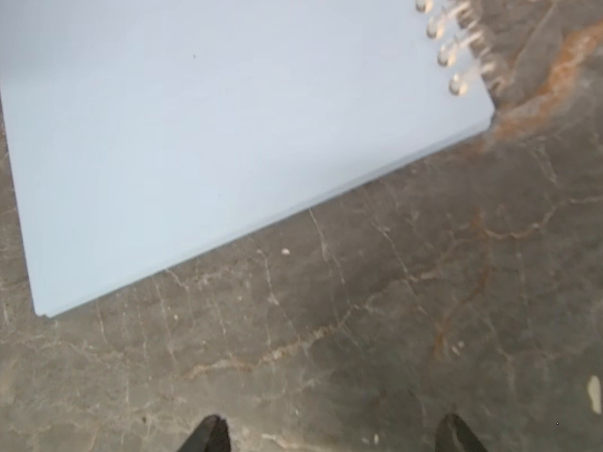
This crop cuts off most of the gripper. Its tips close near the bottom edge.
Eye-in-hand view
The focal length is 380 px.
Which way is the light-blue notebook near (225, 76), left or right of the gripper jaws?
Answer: left
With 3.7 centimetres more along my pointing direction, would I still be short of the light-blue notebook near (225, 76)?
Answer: yes
